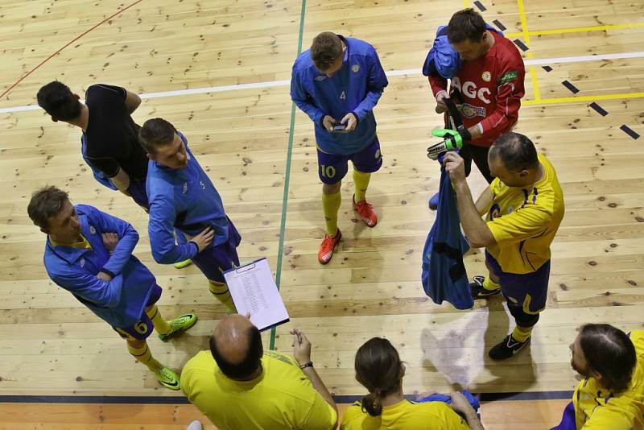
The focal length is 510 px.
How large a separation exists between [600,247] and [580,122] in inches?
52.0

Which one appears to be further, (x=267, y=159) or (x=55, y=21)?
(x=55, y=21)

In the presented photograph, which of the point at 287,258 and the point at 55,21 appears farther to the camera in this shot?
the point at 55,21

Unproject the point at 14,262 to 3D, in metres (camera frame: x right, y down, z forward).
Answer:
(-2.81, 0.43, 4.71)

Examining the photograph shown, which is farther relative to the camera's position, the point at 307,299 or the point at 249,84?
the point at 249,84

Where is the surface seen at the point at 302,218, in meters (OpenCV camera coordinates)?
(-0.18, 0.03, 4.60)

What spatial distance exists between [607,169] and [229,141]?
11.4 feet

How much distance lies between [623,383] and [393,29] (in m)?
4.58

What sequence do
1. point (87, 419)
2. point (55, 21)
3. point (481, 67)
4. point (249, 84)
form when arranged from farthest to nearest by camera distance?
point (55, 21) → point (249, 84) → point (87, 419) → point (481, 67)

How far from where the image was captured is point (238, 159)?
5043 millimetres

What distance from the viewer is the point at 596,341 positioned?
7.10 ft

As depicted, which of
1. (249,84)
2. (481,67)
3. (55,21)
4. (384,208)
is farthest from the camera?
(55,21)

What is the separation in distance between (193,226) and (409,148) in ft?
7.79

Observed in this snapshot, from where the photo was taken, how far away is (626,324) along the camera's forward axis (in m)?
3.61

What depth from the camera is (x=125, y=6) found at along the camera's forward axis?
6754 mm

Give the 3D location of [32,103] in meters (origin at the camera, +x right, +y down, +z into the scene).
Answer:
(-3.34, -1.29, 5.95)

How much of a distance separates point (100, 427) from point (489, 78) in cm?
362

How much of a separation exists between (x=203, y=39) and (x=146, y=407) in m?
4.21

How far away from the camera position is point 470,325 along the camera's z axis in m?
3.78

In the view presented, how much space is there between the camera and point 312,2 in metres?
6.21

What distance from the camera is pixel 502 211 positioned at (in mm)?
2820

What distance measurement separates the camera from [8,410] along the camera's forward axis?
12.8 ft

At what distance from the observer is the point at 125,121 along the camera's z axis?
3.53 metres
